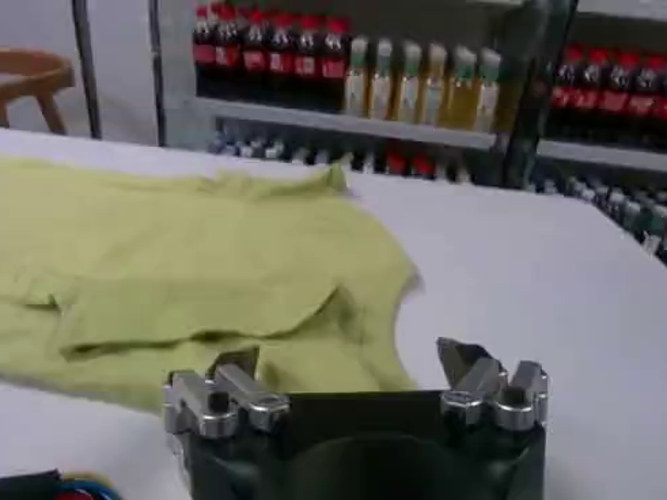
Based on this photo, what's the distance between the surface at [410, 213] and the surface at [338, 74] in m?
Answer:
0.9
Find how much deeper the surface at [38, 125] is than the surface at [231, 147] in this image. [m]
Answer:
0.6
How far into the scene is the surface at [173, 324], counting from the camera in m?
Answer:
0.3
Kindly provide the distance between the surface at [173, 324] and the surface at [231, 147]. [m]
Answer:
1.2
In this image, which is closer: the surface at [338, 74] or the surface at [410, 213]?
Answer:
surface at [410, 213]
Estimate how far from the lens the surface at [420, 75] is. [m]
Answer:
1.2
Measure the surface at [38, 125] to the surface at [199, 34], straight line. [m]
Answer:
1.2
